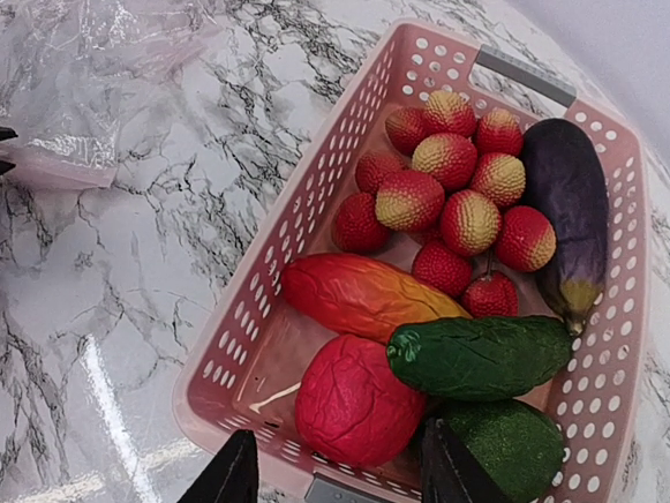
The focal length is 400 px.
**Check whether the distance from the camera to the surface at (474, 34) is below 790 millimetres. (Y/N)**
Y

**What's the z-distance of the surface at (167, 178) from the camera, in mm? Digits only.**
275

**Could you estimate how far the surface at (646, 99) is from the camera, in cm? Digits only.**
34.7

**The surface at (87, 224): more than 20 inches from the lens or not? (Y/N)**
N

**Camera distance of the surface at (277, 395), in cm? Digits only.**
22.1

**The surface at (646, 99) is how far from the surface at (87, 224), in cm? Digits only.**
58.4

